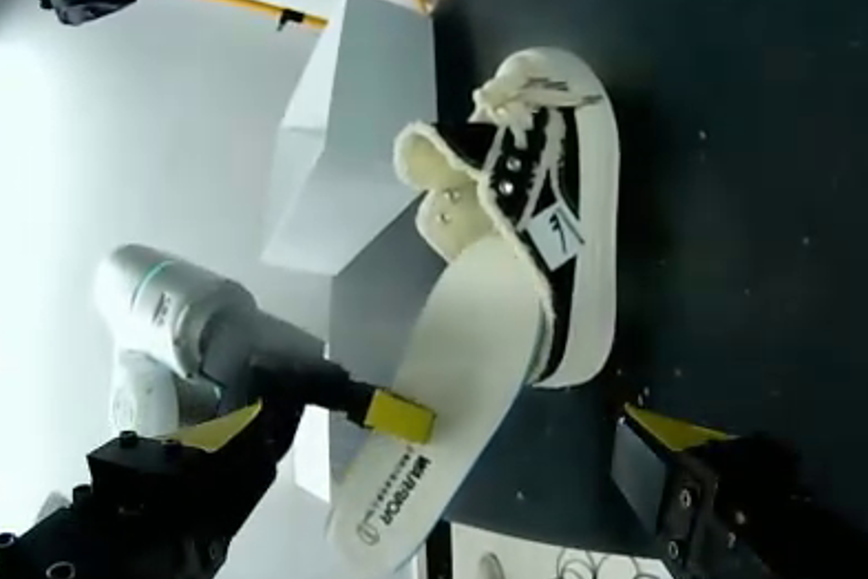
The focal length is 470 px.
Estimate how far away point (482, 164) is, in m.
0.267
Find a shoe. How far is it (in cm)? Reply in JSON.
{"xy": [524, 171], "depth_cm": 27.9}
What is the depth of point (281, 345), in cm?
33.3
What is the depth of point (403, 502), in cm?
25.5
